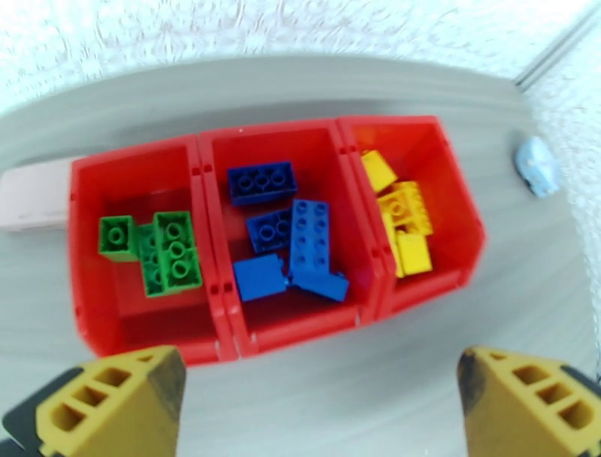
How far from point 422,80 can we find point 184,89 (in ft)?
1.146

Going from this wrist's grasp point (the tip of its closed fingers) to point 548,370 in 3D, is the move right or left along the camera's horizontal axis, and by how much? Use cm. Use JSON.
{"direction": "right", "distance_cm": 6.5}

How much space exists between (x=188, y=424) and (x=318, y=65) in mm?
451

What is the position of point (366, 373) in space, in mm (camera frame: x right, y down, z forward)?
(52, 153, 283)

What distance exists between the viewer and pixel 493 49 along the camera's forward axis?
0.461m

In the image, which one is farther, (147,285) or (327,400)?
(327,400)

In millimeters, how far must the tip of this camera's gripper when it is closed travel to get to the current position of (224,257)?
136

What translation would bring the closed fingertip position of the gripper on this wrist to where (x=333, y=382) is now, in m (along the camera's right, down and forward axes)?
(0.016, 0.108, 0.182)

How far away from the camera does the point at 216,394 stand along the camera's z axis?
0.799ft

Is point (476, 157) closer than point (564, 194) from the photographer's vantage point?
Yes

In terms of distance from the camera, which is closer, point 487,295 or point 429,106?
point 487,295

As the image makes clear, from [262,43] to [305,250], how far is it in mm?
304

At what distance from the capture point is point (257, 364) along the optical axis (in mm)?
263

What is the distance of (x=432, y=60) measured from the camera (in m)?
0.478

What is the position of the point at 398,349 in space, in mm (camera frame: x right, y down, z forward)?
(88, 135, 297)

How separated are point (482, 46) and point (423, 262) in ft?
1.482

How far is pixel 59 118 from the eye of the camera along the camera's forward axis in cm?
27.8

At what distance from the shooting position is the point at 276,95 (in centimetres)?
35.8

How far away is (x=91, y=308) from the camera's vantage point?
0.185 meters

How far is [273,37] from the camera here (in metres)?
0.375

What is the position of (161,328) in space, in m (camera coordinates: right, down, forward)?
(-0.140, 0.099, 0.248)

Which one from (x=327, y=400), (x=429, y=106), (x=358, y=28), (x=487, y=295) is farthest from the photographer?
(x=429, y=106)

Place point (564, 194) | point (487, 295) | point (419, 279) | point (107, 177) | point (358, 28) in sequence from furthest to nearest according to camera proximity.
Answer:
point (564, 194) → point (358, 28) → point (487, 295) → point (419, 279) → point (107, 177)

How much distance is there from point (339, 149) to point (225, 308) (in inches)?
6.17

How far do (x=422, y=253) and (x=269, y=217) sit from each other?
0.152 meters

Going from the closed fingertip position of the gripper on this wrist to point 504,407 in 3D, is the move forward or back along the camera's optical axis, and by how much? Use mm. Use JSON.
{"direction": "back", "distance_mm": 30}

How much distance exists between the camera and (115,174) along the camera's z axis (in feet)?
0.744
